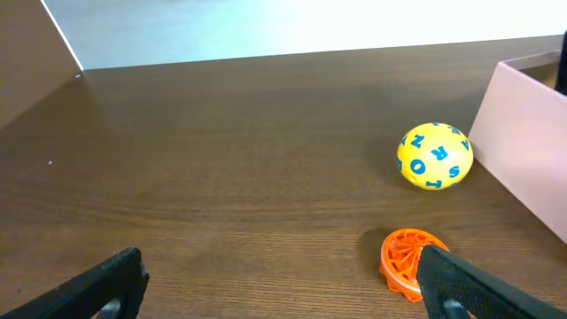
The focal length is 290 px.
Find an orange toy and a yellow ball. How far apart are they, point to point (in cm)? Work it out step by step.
Orange toy: at (404, 243), depth ≈ 22.5 cm
Yellow ball: at (434, 149), depth ≈ 25.3 cm
Offset across the image ≈ 8.4 cm
Depth offset = 25.3 - 22.5 = 2.8 cm
Distance = sqrt(offset across the image^2 + depth offset^2) = sqrt(8.4^2 + 2.8^2) = 8.9 cm
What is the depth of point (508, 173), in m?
0.28
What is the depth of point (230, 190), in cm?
32.3
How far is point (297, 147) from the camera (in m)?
0.36
